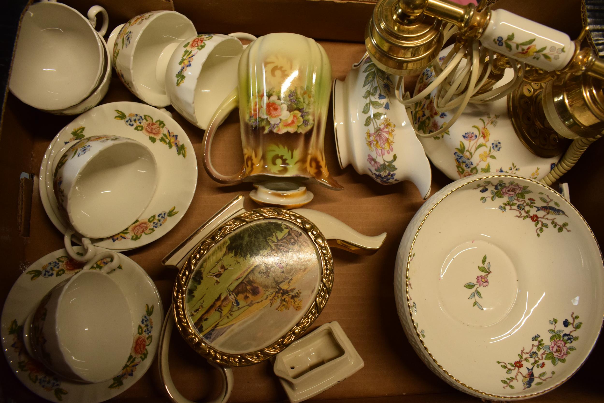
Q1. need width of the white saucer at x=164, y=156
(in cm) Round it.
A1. 13 centimeters

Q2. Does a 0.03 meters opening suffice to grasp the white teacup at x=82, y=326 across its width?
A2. No

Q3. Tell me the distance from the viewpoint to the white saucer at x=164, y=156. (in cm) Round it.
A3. 39 centimeters

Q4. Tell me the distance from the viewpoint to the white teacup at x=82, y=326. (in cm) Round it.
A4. 33 centimeters

